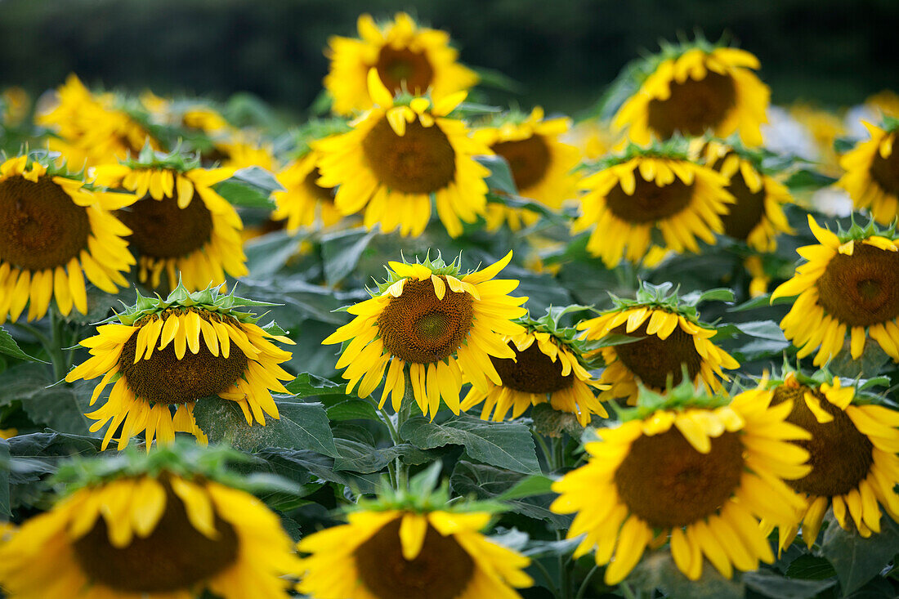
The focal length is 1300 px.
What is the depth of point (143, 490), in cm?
95.7
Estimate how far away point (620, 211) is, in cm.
168.7
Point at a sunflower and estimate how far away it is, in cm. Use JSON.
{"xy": [685, 483], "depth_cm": 110.3}
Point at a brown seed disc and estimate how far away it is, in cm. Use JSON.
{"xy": [158, 554], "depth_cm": 99.2}
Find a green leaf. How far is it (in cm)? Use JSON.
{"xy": [478, 440], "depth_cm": 128.2}
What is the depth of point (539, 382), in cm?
135.2
